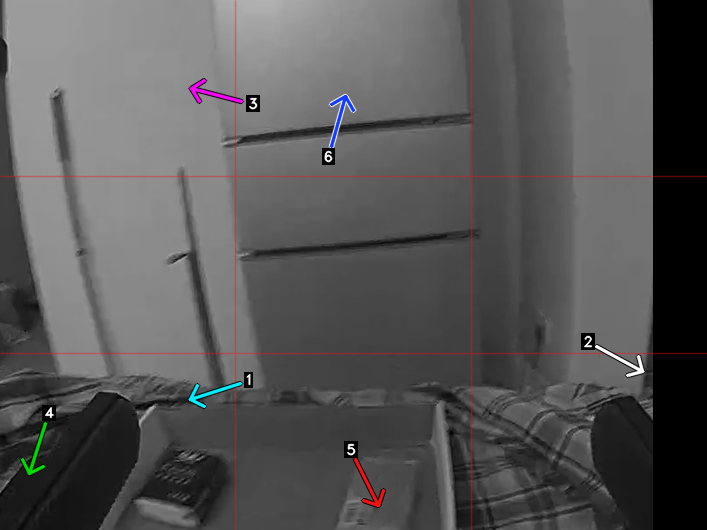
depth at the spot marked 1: 19.0 inches
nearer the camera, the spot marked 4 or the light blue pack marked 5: The spot marked 4
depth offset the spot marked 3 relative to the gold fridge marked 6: 20.7 inches
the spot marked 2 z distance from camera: 51.5 inches
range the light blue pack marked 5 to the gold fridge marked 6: 35.9 inches
